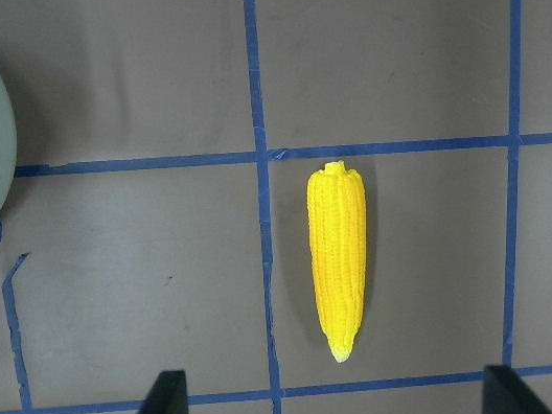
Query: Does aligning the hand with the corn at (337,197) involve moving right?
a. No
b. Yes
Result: b. Yes
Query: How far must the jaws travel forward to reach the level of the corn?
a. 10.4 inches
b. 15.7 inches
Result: a. 10.4 inches
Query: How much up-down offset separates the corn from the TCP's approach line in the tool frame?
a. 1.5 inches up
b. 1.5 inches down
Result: a. 1.5 inches up
